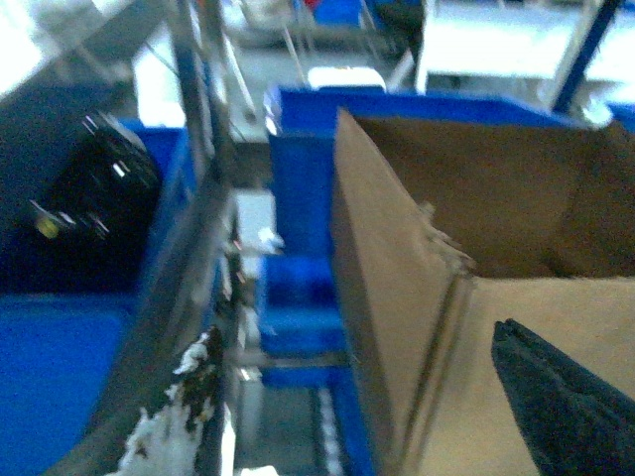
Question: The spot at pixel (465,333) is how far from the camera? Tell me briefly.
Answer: About 0.173 metres.

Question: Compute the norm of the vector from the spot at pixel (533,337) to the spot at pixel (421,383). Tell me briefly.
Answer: About 0.124 metres apart.

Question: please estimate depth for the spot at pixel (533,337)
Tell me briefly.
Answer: About 0.089 metres.

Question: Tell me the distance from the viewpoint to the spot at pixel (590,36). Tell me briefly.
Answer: 0.789 metres from the camera.

